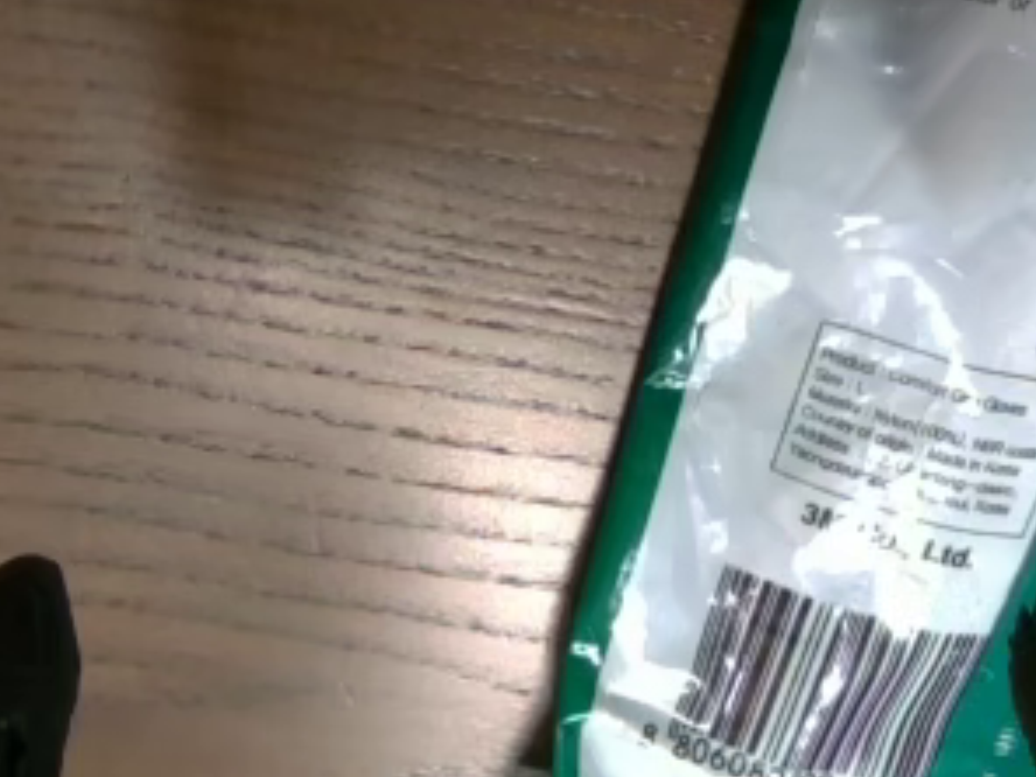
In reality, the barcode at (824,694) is 3.5cm wide.
